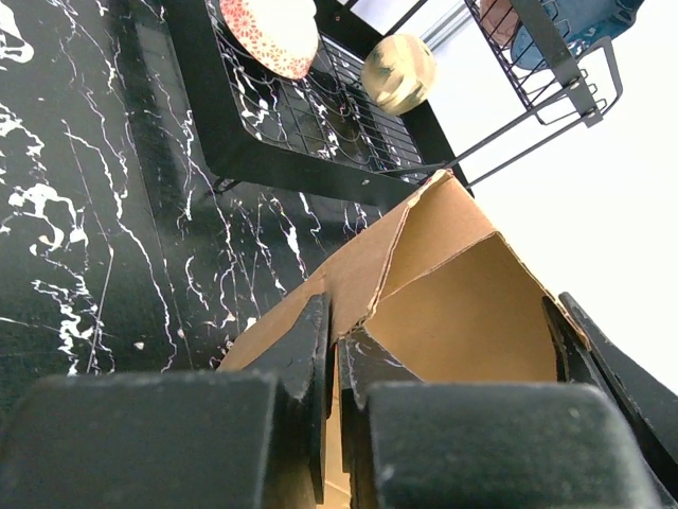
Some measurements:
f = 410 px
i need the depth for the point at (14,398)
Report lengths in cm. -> 18.7
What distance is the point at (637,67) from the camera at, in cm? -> 57.1
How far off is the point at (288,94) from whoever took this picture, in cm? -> 48.7
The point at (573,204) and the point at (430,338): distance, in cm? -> 50.9
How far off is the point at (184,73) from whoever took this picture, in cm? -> 32.7
